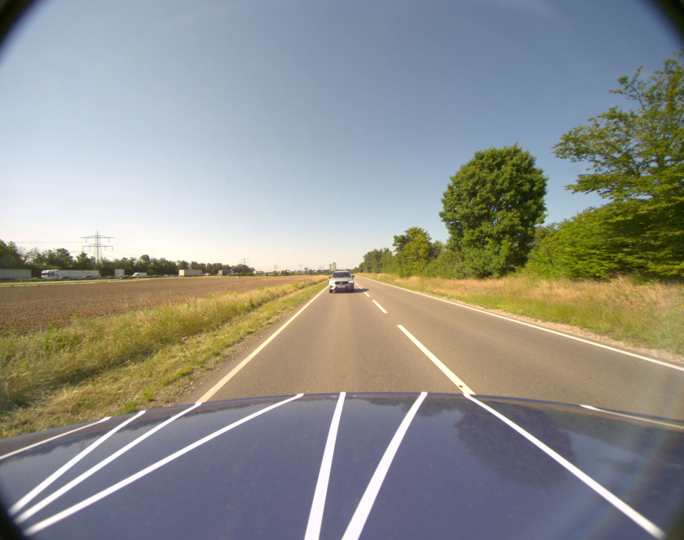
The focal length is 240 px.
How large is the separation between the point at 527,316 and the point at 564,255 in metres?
5.61

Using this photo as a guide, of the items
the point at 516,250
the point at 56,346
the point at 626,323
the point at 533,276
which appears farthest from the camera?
the point at 516,250

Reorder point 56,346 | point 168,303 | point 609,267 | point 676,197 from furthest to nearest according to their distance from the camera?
1. point 168,303
2. point 609,267
3. point 676,197
4. point 56,346

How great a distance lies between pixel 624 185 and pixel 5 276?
126 m

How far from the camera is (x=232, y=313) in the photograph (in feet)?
30.9

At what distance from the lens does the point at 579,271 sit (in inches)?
386

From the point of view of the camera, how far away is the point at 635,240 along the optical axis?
8.06m

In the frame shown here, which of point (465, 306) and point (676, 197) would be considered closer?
point (676, 197)

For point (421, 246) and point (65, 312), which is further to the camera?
point (421, 246)

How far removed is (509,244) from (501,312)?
665 centimetres

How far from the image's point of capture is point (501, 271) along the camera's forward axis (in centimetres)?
1409

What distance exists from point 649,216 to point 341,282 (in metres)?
14.1

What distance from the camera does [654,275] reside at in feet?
24.2

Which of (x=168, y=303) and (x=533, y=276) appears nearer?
(x=533, y=276)

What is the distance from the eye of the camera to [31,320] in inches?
407

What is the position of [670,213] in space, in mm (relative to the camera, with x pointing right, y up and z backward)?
(9652, 1730, -7074)

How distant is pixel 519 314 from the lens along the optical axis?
8084 millimetres

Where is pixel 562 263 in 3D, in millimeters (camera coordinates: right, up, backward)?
(9231, 371, -10125)

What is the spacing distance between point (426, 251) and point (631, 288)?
21073mm

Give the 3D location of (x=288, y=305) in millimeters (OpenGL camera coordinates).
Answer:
(-2908, -1732, -12811)

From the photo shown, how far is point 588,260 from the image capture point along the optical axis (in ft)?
31.5

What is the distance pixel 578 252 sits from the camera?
9.88m

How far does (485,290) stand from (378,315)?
8648 millimetres
